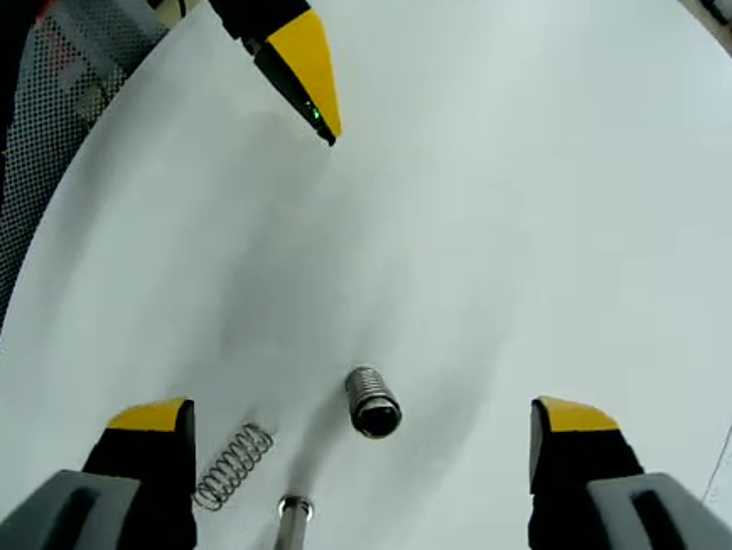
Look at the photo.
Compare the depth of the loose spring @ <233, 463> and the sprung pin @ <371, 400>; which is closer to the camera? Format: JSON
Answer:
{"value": "sprung pin"}
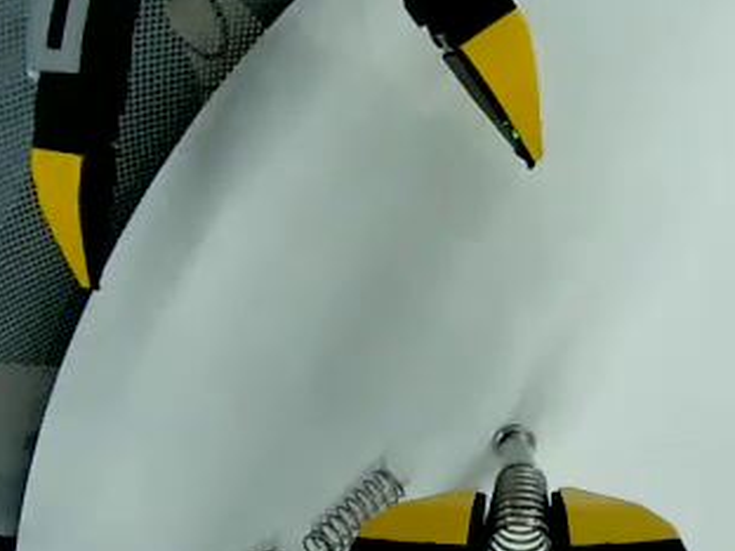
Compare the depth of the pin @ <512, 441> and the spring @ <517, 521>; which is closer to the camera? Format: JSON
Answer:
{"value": "spring"}
